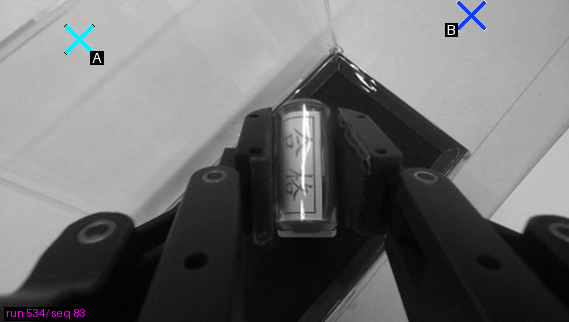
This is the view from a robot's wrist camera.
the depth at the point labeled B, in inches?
6.8

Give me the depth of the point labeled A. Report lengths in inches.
7.2

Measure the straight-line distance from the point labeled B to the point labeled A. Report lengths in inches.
9.6

